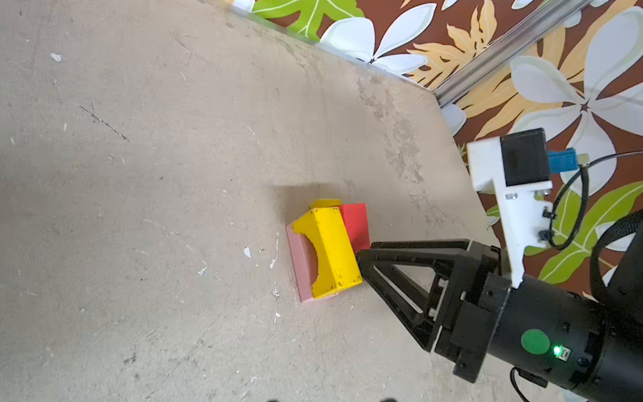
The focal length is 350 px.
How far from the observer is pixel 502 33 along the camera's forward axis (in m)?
0.629

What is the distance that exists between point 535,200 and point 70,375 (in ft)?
0.865

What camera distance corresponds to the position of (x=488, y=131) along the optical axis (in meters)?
0.681

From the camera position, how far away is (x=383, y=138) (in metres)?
0.466

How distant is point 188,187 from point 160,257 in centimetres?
5.2

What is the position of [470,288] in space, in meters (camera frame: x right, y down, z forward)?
(0.093, 0.051, 0.215)

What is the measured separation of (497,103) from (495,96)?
0.013m

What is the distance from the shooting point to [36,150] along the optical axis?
20.0 cm

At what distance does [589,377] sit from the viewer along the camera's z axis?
19.3 centimetres

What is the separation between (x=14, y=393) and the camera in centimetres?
15.3

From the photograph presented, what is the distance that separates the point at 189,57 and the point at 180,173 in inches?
4.19

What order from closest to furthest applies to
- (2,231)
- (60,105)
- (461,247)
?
(2,231) → (60,105) → (461,247)

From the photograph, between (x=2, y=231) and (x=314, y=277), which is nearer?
(x=2, y=231)

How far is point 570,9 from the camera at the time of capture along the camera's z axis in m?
0.572

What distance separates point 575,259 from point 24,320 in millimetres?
696

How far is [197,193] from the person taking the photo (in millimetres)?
253

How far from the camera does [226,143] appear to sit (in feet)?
0.951

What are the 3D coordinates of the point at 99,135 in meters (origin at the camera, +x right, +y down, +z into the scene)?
(-0.137, -0.038, 0.226)

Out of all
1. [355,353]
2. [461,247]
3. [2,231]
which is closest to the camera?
[2,231]

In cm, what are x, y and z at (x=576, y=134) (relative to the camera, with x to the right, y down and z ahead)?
(42.2, -10.2, 57.8)

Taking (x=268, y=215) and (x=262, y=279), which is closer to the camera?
(x=262, y=279)

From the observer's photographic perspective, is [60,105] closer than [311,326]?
Yes

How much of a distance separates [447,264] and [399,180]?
0.232 metres
